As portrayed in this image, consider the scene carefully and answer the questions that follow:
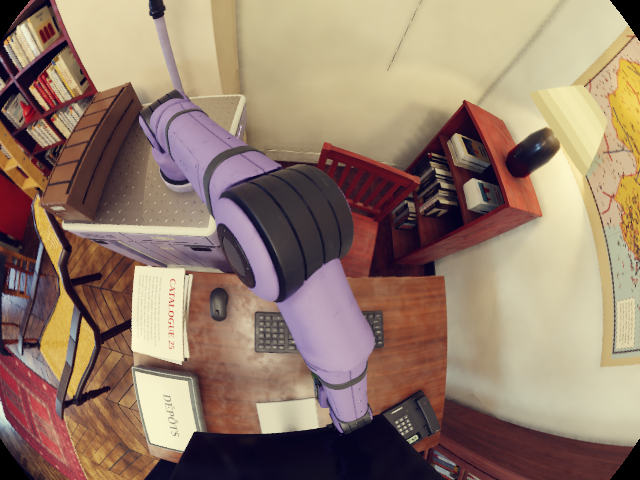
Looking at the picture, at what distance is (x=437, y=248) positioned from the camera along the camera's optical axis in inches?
47.32

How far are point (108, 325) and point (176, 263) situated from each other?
3.164ft

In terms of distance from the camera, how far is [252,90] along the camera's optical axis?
1067 millimetres

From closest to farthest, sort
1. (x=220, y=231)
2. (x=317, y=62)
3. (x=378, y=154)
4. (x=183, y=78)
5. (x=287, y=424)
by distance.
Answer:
1. (x=220, y=231)
2. (x=287, y=424)
3. (x=183, y=78)
4. (x=317, y=62)
5. (x=378, y=154)

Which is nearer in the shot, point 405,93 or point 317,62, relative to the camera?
point 317,62

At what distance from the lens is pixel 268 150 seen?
5.260 ft

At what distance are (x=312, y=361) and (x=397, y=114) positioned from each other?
4.871 feet

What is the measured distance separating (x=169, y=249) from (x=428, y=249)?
1.331 m

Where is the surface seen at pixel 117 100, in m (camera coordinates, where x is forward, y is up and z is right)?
(0.463, 0.496, -0.720)

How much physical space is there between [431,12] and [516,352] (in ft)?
5.489

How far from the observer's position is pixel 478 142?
3.136 ft

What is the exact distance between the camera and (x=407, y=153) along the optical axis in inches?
64.32

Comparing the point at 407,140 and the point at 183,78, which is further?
the point at 407,140

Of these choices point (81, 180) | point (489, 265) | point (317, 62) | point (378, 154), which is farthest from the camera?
point (378, 154)

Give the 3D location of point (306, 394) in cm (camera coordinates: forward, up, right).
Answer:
(64.0, -52.0, -4.5)

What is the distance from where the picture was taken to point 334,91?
3.624ft

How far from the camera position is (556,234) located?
0.608 metres

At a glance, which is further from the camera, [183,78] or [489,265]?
[489,265]

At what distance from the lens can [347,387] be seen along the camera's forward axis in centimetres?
23.2

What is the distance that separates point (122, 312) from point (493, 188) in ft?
8.114

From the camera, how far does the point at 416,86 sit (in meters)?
1.011

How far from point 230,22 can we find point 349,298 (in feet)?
3.653

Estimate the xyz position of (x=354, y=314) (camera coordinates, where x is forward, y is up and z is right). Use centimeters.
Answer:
(21.0, -7.2, 3.3)
